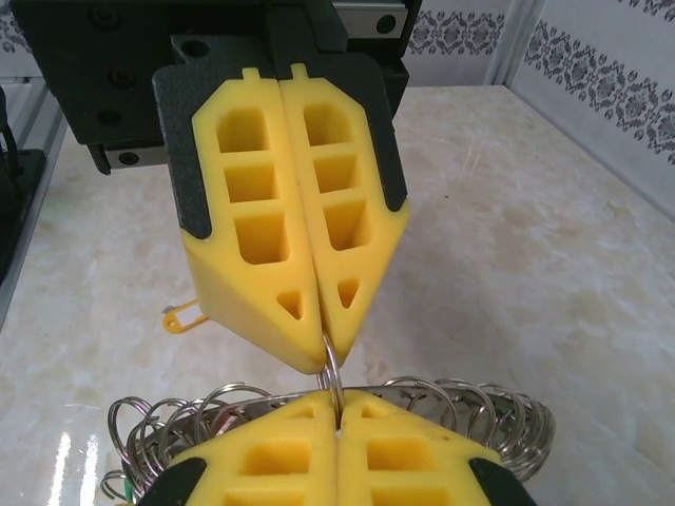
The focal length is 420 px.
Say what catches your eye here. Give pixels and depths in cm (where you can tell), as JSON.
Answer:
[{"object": "table", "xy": [527, 265], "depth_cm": 42.5}, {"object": "keyring", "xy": [475, 416]}]

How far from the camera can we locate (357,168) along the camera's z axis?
0.097m

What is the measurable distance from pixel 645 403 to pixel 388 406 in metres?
0.349

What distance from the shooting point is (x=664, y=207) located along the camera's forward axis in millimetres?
538

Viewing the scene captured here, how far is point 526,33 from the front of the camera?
2.413 ft

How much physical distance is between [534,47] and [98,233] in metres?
0.759

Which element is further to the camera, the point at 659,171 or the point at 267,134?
the point at 659,171

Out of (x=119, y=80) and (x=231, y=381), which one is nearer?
(x=119, y=80)

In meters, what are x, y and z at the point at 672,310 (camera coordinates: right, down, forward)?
(0.325, 0.052, 0.399)

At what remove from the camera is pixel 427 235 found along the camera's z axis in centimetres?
44.1

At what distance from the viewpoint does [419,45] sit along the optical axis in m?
0.732

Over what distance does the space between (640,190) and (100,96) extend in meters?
0.676

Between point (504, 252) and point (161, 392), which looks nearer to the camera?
point (161, 392)

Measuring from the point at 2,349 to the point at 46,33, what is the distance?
306 mm

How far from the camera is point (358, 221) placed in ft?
0.324

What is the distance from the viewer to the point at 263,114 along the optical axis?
0.300 ft

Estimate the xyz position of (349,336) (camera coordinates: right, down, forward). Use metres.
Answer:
(0.002, 0.017, 0.087)

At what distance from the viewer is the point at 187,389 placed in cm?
29.7
